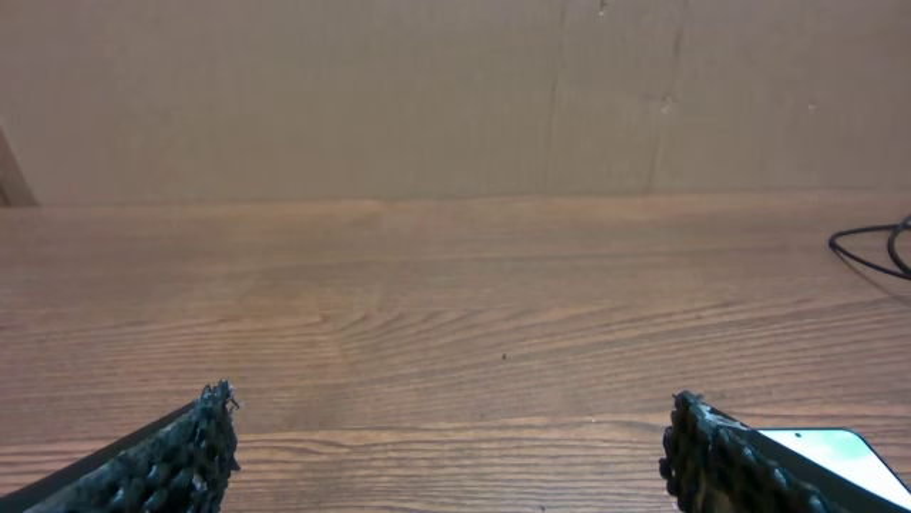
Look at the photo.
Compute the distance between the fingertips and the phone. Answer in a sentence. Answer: The distance separating the phone from the fingertips is 29.8 cm.
